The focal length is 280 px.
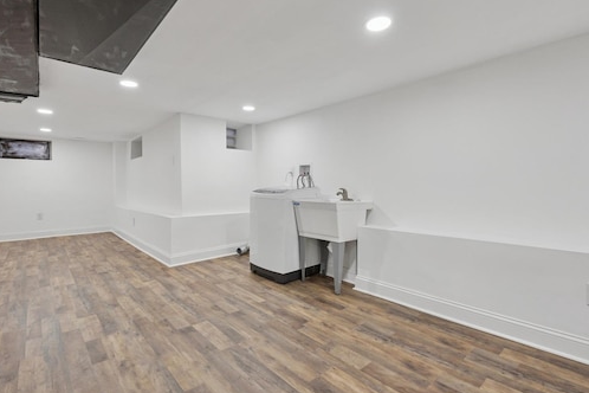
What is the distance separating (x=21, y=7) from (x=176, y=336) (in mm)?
2071

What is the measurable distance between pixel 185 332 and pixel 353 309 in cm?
141

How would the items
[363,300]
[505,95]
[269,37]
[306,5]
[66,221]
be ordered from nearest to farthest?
[306,5], [269,37], [505,95], [363,300], [66,221]

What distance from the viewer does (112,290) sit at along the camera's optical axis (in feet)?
9.62

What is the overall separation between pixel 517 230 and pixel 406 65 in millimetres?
1578

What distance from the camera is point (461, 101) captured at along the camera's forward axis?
8.26ft

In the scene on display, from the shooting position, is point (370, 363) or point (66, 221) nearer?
point (370, 363)

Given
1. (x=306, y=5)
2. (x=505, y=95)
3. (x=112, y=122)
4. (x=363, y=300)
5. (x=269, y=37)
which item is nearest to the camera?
(x=306, y=5)

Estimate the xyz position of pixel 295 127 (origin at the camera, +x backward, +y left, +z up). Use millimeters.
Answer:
(-4075, 2, 1012)

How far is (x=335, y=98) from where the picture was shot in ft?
10.9

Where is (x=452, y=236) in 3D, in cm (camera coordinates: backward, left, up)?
(-248, -134, -33)

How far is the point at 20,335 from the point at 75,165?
5180 mm

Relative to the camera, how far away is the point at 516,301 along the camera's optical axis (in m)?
2.11

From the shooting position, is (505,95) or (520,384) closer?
(520,384)

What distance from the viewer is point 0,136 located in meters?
5.28

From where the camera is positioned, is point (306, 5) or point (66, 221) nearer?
point (306, 5)

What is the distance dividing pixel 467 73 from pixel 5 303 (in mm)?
4676

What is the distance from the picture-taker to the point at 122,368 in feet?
5.64

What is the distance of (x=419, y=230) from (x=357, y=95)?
1598mm

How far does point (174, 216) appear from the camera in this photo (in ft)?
13.1

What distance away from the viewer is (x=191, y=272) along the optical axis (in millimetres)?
3502

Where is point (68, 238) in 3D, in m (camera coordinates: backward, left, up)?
(-5.68, 4.64, -0.84)

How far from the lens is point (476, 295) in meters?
2.29
